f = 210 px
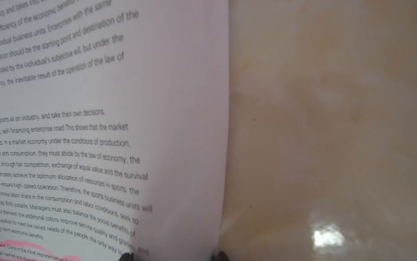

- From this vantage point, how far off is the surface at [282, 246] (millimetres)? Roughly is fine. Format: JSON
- {"estimate_mm": 89}
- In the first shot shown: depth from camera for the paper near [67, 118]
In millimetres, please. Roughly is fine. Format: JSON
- {"estimate_mm": 95}
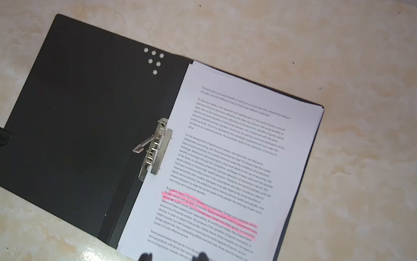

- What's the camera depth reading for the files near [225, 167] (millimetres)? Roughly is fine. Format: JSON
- {"estimate_mm": 331}
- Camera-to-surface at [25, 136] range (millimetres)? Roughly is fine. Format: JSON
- {"estimate_mm": 319}
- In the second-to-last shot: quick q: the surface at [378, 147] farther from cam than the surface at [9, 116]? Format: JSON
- {"estimate": false}
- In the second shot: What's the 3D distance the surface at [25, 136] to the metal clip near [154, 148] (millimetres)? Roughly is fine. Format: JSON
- {"estimate_mm": 231}
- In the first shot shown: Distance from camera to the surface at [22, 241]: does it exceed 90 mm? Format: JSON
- {"estimate": true}
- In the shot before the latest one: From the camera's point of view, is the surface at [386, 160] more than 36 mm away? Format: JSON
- {"estimate": true}
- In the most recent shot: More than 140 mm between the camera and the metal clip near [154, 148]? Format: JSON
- {"estimate": true}
